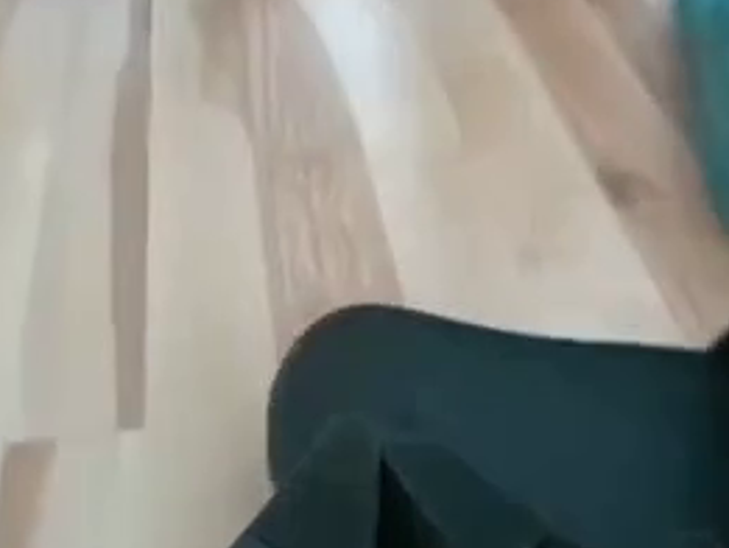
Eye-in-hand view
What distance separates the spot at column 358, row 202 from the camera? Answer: 360 mm.
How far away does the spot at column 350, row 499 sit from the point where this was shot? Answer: 81 mm.
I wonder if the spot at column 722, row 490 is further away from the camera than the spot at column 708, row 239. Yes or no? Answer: No.
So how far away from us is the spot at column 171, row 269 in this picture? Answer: 331 mm.
